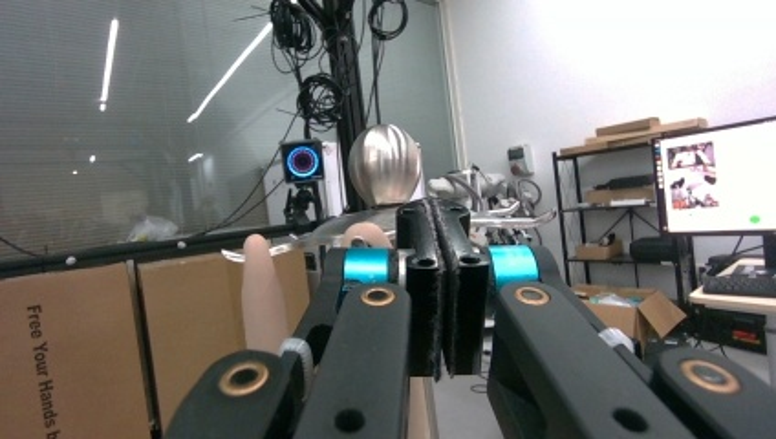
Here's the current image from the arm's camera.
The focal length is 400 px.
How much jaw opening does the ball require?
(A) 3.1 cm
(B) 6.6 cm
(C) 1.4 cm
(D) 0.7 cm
A
